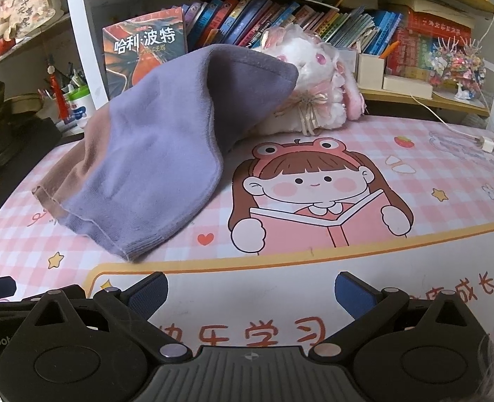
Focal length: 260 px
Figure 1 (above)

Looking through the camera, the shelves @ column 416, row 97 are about 44.0 centimetres away.
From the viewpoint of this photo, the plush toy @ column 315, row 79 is 35.1 centimetres away.
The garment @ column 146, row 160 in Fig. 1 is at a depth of 31.6 centimetres.
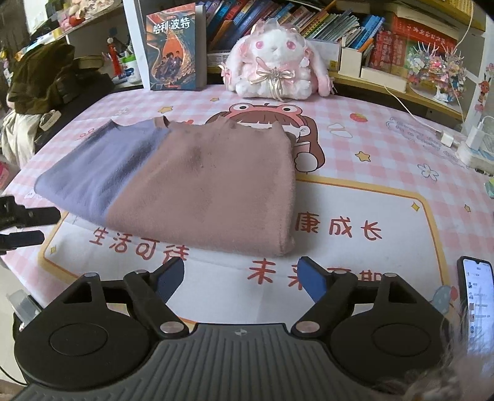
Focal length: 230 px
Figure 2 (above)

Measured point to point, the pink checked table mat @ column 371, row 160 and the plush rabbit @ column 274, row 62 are 26.0 centimetres apart.
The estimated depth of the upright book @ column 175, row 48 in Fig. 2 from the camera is 45.3 centimetres.
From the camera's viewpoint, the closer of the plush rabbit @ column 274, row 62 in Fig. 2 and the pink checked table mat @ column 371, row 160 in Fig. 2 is the pink checked table mat.
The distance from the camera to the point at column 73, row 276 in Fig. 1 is 22.5 centimetres.
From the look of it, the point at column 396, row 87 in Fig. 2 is 40.5 centimetres from the camera.
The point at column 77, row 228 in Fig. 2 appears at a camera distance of 25.0 centimetres.
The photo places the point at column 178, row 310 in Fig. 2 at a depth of 18.2 centimetres.
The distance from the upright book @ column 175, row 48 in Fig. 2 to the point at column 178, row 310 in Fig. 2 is 55.6 centimetres.
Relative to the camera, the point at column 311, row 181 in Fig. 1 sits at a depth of 31.0 centimetres.
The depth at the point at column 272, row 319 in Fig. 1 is 18.4 centimetres.
